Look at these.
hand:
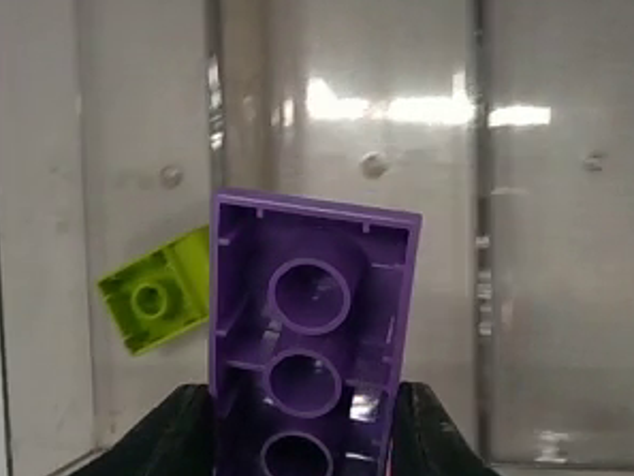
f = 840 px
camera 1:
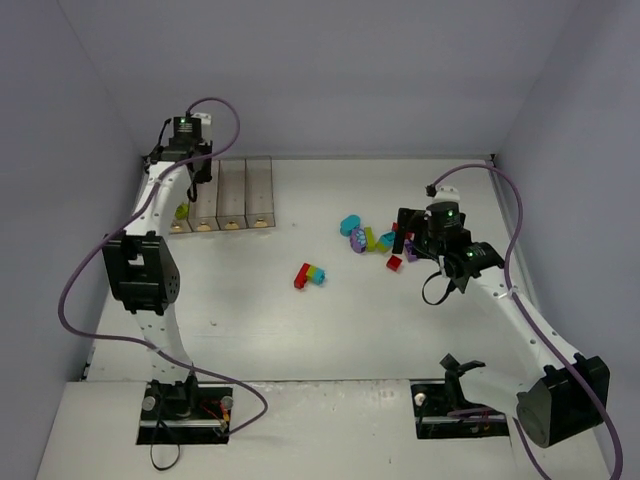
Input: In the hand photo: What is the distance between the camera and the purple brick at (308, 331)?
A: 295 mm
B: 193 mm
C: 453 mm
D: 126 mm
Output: D
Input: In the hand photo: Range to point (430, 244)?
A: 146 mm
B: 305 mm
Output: B
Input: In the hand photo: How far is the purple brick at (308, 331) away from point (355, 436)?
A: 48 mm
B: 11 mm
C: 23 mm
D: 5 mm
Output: C
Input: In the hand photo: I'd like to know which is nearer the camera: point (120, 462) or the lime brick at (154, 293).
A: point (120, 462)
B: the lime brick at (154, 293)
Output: A
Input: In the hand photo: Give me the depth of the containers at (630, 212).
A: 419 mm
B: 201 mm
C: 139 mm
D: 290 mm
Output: D
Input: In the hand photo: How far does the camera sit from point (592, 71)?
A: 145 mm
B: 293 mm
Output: B
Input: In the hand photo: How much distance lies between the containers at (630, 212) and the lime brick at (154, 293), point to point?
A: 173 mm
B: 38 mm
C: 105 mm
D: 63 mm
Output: A
